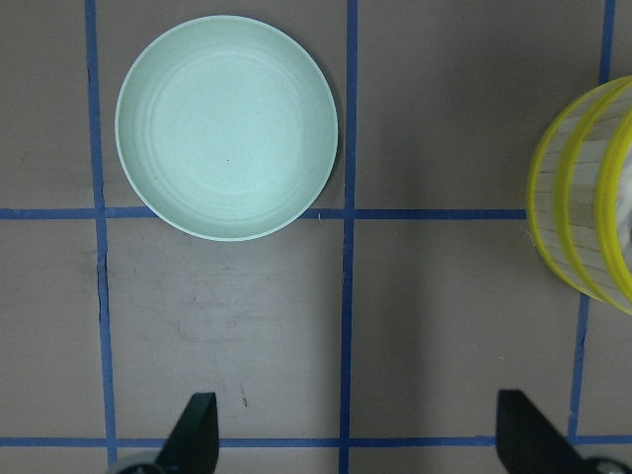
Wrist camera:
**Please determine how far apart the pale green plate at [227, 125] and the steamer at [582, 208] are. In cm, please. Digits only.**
31.5

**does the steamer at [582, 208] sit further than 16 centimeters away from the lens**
yep

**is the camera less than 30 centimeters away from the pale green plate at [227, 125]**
nope

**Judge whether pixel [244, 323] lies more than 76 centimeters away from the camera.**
nope

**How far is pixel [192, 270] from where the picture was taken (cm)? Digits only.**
45.5

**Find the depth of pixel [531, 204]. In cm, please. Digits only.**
44.1

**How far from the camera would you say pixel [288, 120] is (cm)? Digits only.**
43.5

